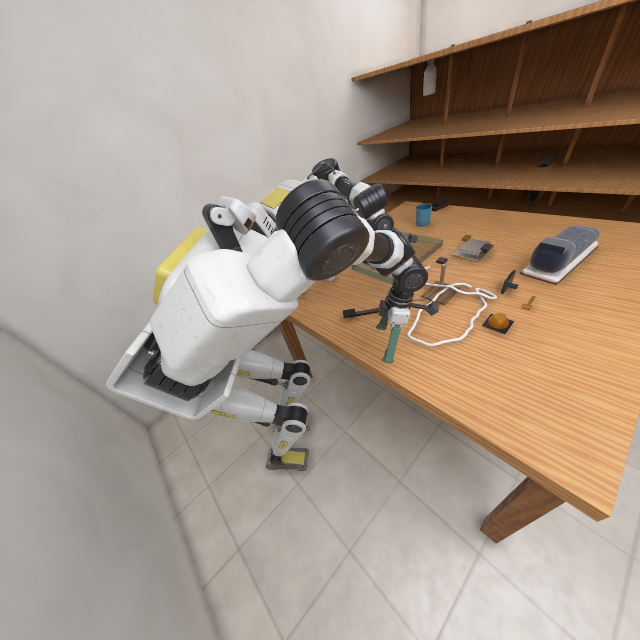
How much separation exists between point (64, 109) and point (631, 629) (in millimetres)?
2643

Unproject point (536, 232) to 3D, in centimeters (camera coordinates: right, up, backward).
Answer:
(102.7, 41.5, -119.8)

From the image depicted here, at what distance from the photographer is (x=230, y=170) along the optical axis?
4.753 ft

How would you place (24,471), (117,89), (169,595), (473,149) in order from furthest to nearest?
(473,149), (117,89), (169,595), (24,471)

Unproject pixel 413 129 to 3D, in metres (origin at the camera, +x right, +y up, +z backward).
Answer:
(0.700, 1.426, -1.889)

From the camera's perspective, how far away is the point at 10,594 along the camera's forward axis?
1.684ft

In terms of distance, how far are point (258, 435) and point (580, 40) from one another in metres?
2.911

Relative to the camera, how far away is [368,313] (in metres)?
1.015

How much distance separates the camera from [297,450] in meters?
1.364

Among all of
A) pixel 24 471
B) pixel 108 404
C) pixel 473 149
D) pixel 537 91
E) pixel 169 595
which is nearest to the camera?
pixel 24 471

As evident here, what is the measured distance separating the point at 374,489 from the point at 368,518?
0.115 metres

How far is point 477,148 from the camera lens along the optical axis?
2.034 metres

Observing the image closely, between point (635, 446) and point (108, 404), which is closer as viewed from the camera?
point (635, 446)

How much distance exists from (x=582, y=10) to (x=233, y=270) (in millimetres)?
1723

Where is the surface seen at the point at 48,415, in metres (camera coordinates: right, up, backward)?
(-1.042, -0.367, -0.969)

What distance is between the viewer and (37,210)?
102.8 cm

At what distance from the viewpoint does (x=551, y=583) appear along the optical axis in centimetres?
87.6

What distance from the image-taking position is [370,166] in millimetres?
2167

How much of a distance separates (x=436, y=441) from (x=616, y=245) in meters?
1.128

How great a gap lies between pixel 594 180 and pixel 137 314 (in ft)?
8.251

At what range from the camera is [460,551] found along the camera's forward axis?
0.978 m

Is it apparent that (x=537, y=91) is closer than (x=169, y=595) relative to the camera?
No

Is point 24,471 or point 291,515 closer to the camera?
point 24,471
